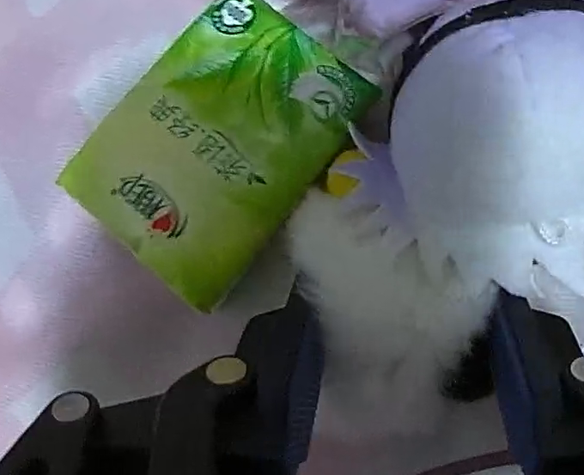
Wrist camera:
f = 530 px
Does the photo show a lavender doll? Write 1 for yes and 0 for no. 1
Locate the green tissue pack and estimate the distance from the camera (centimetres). (x=217, y=158), 12.6 cm
